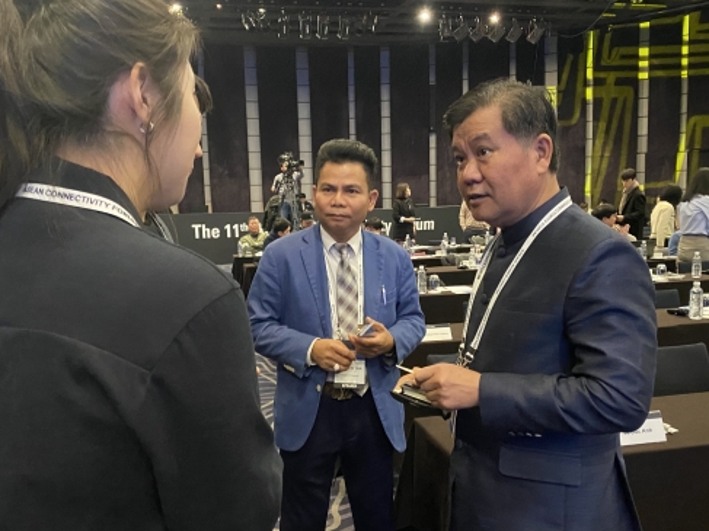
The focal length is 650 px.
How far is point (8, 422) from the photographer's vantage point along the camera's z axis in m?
0.62

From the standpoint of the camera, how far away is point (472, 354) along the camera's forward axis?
4.53ft

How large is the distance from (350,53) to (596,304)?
42.1 ft

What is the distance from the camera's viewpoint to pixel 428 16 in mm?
10390

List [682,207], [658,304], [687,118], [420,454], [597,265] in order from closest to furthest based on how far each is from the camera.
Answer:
1. [597,265]
2. [420,454]
3. [658,304]
4. [682,207]
5. [687,118]

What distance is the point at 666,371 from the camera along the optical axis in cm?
253

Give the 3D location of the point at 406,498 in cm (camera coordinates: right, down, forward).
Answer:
(16, 71, 195)

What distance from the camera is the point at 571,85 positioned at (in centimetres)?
1327

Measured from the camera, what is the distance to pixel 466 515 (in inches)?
52.1

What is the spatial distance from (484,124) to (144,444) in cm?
96

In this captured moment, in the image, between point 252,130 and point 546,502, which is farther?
point 252,130

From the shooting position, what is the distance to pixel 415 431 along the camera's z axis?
80.9 inches

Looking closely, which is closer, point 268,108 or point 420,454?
point 420,454

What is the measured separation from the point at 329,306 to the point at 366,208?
13.4 inches

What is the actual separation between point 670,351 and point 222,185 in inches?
440

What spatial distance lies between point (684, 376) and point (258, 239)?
20.4 feet

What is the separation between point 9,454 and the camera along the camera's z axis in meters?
0.62

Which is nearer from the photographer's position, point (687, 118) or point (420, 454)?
point (420, 454)

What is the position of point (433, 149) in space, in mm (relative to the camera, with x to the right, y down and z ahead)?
(1620, -2391, 13474)

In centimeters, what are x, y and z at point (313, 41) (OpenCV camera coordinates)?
(-78, -426, 1254)

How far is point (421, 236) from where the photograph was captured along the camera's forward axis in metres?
11.9

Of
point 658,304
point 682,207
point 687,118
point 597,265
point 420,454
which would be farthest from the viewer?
point 687,118

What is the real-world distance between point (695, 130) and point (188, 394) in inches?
518
